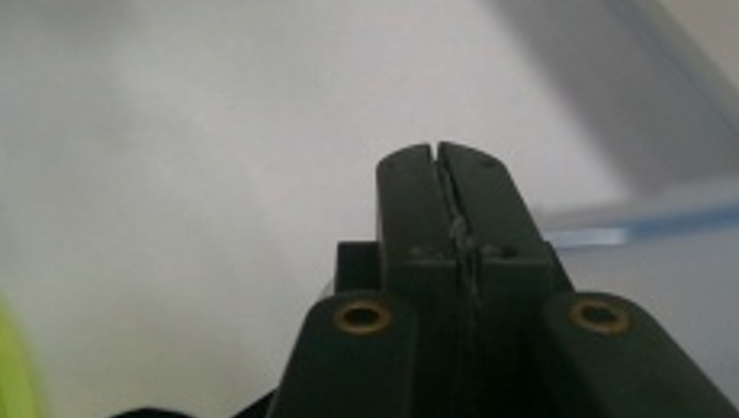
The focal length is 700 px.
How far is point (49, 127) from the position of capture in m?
0.221

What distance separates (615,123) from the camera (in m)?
0.218

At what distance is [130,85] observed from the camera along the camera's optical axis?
227 mm

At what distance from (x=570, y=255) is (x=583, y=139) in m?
0.039

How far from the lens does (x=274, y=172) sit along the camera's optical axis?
0.698ft

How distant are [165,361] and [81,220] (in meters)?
0.051

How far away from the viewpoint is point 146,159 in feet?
0.707

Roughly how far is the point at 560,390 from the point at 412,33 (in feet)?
0.605

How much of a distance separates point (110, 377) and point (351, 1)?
14.3cm

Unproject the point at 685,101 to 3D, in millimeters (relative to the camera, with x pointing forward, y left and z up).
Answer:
(221, -102, 35)

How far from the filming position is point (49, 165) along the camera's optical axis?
0.215 m

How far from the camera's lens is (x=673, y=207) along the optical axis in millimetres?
205

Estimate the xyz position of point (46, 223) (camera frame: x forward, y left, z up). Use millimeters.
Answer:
(207, 95, -4)

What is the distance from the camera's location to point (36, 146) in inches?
8.58

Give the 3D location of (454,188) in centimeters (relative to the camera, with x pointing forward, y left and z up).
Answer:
(10.0, -1.2, 0.3)

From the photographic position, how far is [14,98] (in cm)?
22.6

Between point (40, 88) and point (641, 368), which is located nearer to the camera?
point (641, 368)

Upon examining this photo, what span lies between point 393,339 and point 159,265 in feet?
0.475

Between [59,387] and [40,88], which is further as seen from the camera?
[40,88]

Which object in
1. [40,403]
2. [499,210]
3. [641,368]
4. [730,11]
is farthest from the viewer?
[730,11]

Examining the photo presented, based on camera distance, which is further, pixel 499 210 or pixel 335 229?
pixel 335 229

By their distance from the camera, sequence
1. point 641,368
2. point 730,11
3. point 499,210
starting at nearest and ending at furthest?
point 641,368
point 499,210
point 730,11
